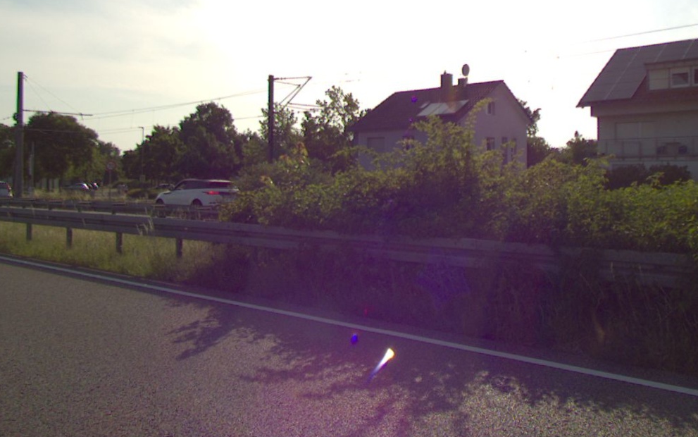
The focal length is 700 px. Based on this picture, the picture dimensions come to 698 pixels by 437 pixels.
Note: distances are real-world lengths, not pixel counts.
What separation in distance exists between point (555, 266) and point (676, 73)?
37.3 m

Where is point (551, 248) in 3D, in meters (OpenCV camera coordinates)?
(1.87, 0.27, 6.41)

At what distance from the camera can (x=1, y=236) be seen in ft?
58.6

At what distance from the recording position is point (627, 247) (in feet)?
19.7

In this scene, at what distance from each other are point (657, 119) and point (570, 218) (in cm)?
3781

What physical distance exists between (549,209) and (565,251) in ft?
2.34

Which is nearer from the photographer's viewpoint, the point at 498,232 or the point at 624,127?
the point at 498,232

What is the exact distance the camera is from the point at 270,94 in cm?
3613

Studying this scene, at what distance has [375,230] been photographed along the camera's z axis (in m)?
7.80

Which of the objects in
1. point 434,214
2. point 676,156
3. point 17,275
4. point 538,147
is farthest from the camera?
point 538,147

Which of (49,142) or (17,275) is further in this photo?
(49,142)

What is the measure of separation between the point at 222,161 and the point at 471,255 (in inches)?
2550

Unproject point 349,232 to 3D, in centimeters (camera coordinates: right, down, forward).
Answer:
(1, 16, 825)

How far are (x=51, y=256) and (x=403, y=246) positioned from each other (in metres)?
8.05

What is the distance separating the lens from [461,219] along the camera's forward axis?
25.0 feet

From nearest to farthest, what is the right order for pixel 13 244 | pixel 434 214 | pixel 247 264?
1. pixel 434 214
2. pixel 247 264
3. pixel 13 244

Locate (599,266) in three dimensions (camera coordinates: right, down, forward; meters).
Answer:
(2.22, 0.42, 6.16)

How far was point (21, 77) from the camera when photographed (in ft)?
188

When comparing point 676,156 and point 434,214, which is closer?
point 434,214

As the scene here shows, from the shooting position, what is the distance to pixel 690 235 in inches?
220

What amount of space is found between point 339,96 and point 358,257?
6845 centimetres

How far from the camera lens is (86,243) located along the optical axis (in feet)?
48.4

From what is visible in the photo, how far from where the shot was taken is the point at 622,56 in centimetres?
4493
